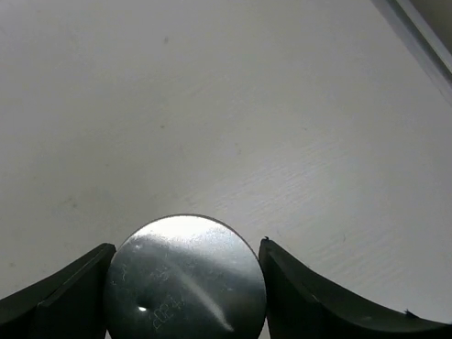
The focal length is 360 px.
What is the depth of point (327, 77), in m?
0.318
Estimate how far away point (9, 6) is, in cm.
36.1
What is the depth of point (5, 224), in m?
0.317
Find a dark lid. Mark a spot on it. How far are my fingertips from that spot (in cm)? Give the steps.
Where the fingertips would meet: at (187, 250), depth ~ 14.9 cm
Dark lid: at (184, 287), depth ~ 11.1 cm
Ahead = object depth - fingertip depth = 11.1 - 14.9 = -3.8 cm
Right of the fingertips ~ 0.0 cm
Down from the fingertips ~ 0.6 cm
Distance = sqrt(ahead**2 + right**2 + down**2) = sqrt((-3.8)**2 + 0.0**2 + 0.6**2) = 3.8 cm
